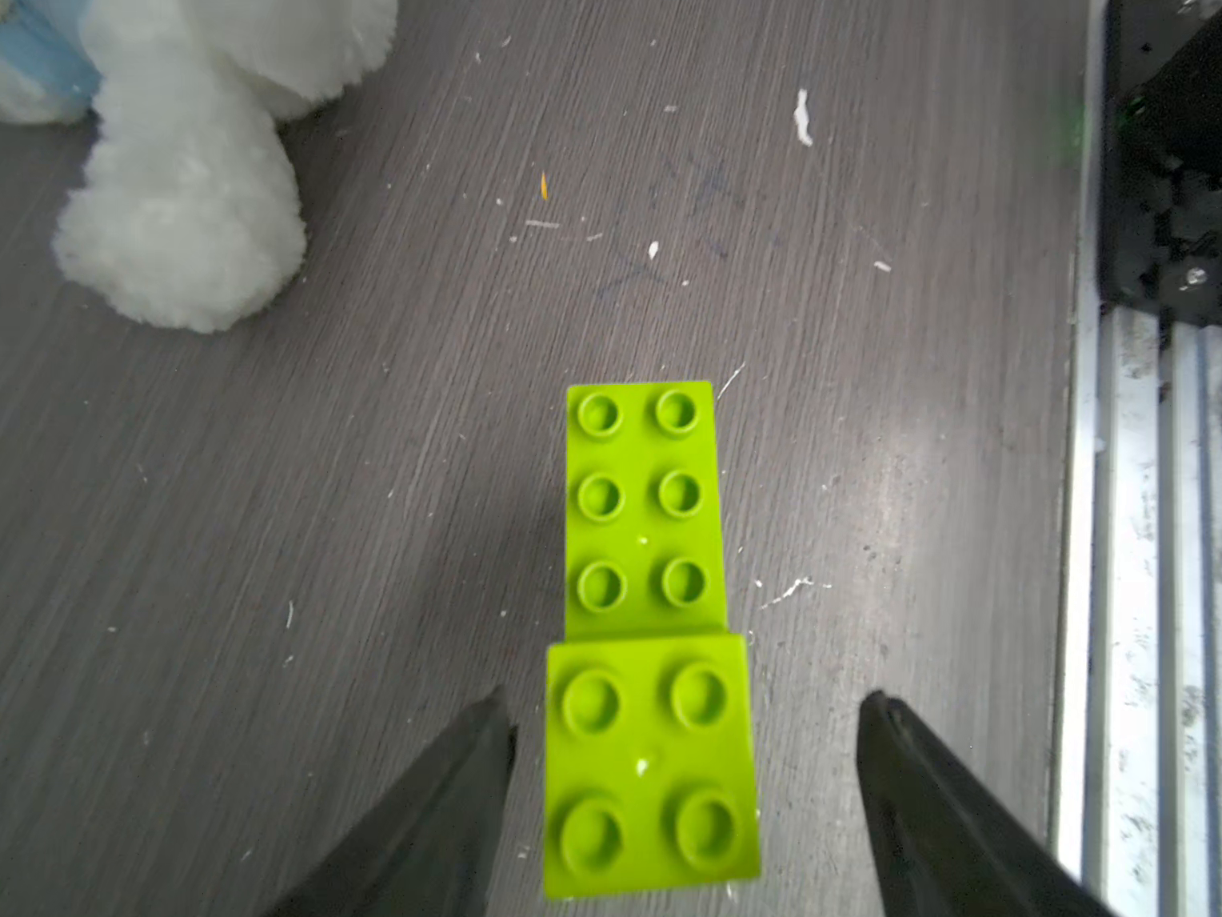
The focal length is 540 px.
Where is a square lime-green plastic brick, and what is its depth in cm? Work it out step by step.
Position in the image: (652, 762)
Opposite edges: (546, 771), (752, 759)
Apparent size = √((752 - 546)² + (771 - 759)²) = 206 px
Real size ≈ 3.1 cm
Distance from the camera = focal length · real size / apparent size = 540 · 3.1 / 206 = 8.1 cm
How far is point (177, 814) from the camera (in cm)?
19.6
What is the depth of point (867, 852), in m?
0.204
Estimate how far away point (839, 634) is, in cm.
22.4
